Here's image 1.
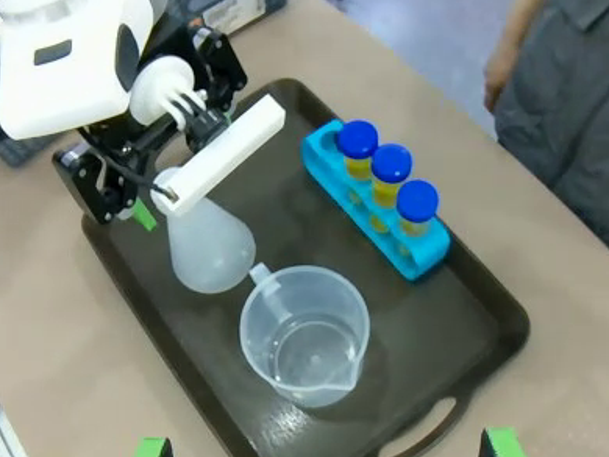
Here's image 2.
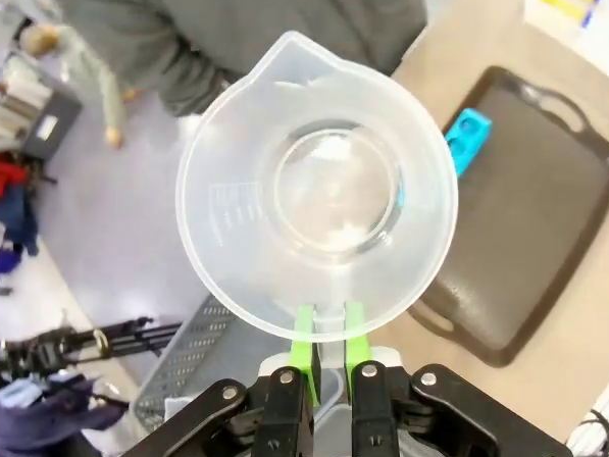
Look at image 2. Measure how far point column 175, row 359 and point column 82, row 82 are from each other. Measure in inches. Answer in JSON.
{"value_in": 81.6}
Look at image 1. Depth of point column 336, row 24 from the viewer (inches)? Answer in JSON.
{"value_in": 27.6}
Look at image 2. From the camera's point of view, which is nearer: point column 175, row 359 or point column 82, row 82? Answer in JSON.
{"value": "point column 175, row 359"}
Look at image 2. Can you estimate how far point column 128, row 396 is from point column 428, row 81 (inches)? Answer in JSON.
{"value_in": 78.8}
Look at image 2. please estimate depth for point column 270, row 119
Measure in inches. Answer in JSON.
{"value_in": 5.2}
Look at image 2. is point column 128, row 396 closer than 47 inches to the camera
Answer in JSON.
{"value": false}
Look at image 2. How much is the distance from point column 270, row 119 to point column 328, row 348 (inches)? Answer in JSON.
{"value_in": 3.3}
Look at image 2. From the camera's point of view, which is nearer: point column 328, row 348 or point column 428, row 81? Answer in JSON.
{"value": "point column 328, row 348"}
